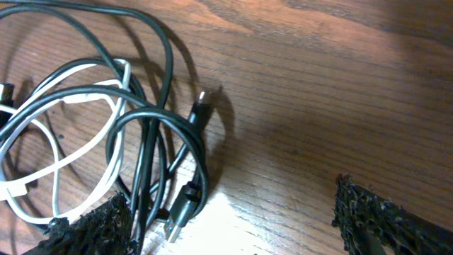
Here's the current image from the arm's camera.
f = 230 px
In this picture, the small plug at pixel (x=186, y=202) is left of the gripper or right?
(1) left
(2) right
1
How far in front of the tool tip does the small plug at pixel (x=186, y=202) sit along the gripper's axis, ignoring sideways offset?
0.02 m
